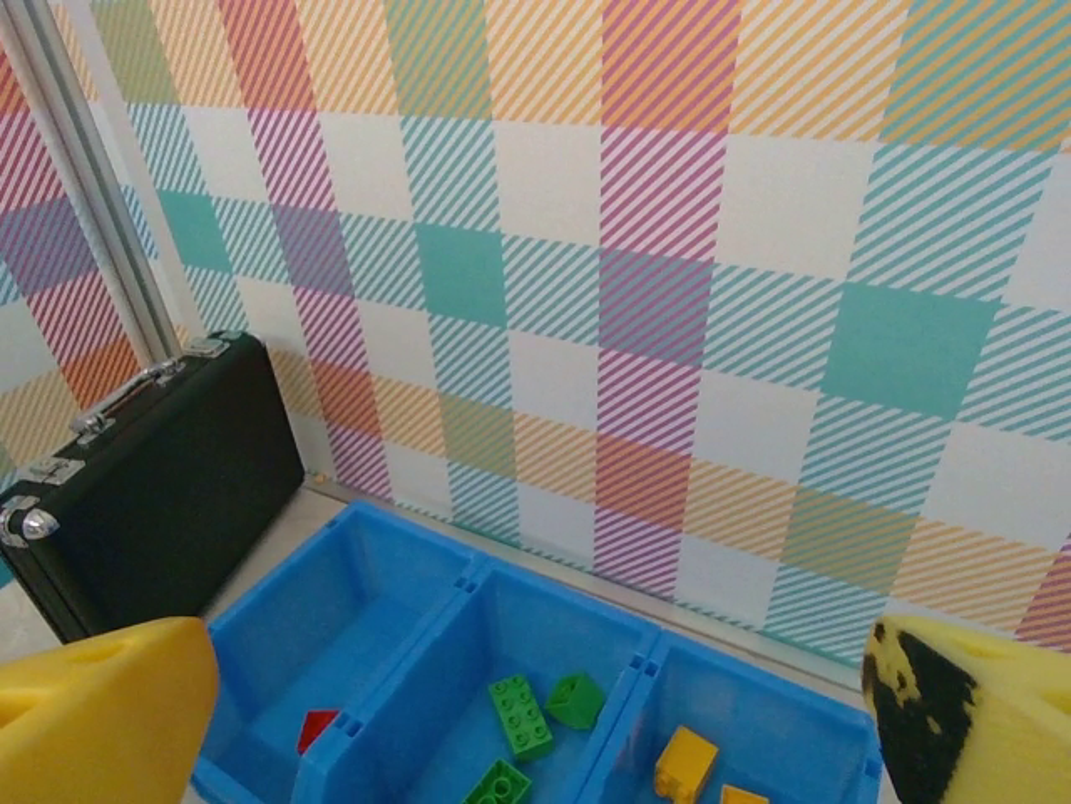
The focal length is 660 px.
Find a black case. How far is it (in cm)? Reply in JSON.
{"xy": [128, 528], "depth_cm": 53.7}
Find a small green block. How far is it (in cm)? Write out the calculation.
Location: (529, 737)
Edges: (506, 679), (537, 757)
Size in pixels = √((537 − 506)² + (757 − 679)²) = 84 px
Actual size ≈ 6.5 cm
Depth = focal length × actual size / size in pixels = 660 × 6.5 / 84 = 51.1 cm
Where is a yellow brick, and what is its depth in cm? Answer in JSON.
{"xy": [681, 771], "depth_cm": 47.6}
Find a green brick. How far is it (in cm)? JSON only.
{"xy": [499, 778], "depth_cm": 48.4}
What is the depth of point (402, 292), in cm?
62.4
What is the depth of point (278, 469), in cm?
74.6
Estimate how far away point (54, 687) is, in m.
0.070
